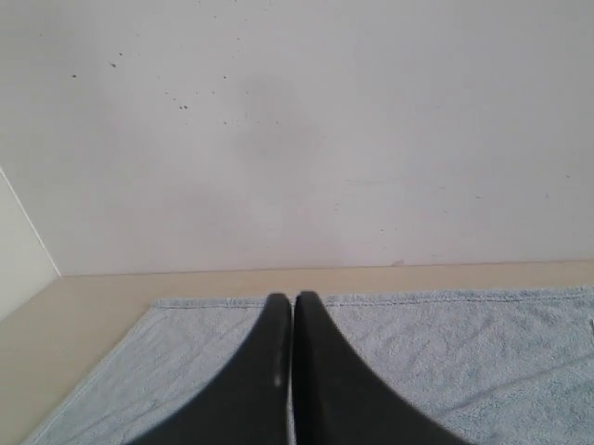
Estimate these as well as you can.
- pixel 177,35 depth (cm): 63.2
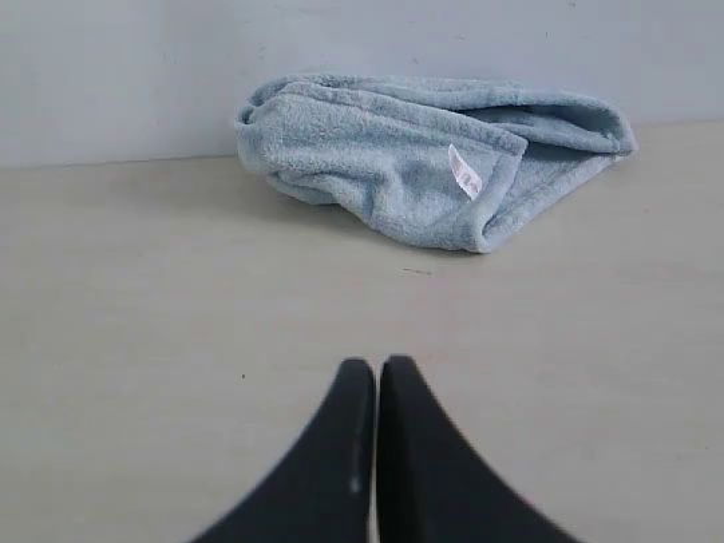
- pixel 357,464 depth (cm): 8.2
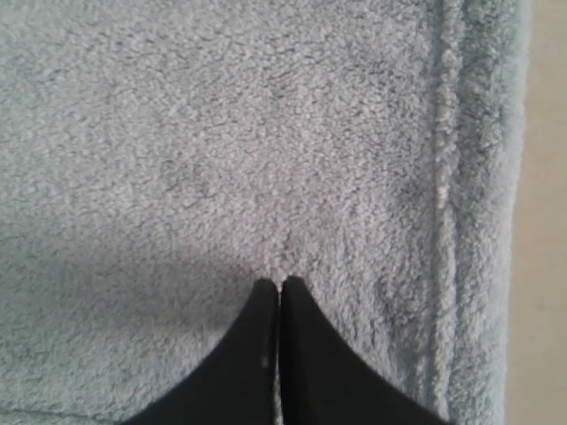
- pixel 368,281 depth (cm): 13.0
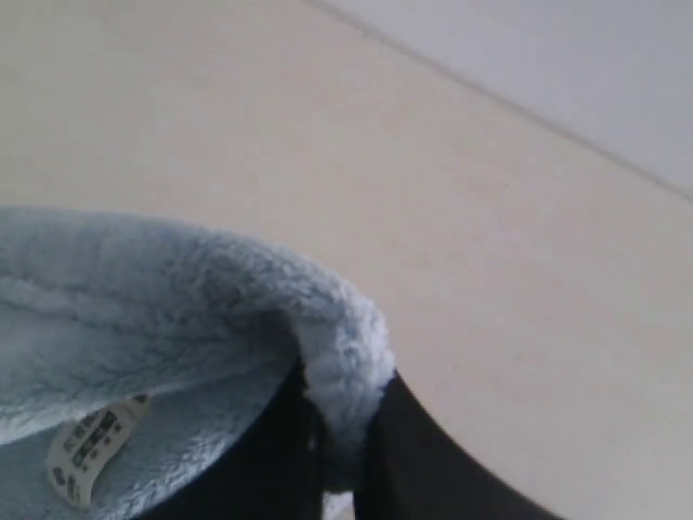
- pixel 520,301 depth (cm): 32.2
